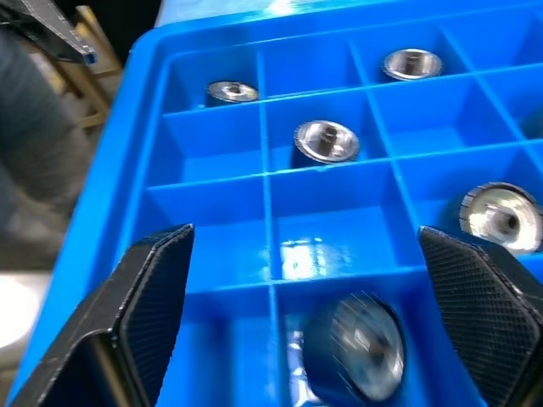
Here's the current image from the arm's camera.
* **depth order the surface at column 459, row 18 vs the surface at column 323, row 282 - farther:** The surface at column 459, row 18
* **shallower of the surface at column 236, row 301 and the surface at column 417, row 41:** The surface at column 236, row 301
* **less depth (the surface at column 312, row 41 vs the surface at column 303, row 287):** The surface at column 303, row 287
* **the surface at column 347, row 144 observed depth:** 160 mm
